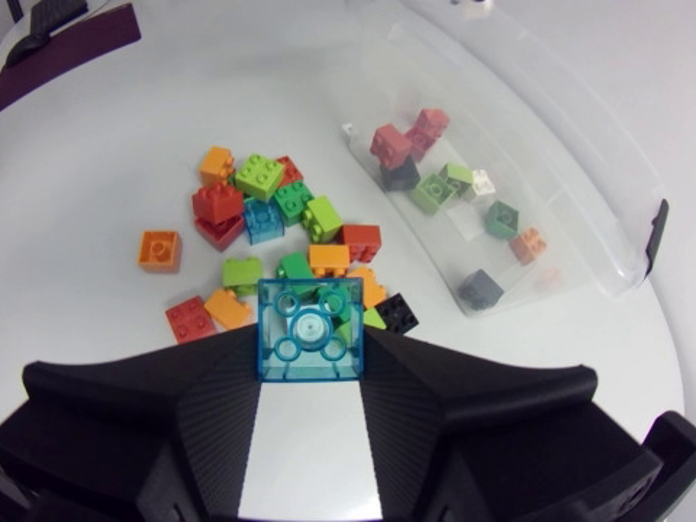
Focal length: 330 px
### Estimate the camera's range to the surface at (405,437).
It's about 0.059 meters away.

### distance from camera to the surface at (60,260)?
Looks like 0.230 meters.

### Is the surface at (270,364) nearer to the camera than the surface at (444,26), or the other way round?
The surface at (270,364), it seems.

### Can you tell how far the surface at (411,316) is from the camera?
The surface at (411,316) sits about 0.263 meters away.

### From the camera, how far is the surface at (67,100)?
About 0.306 meters from the camera.

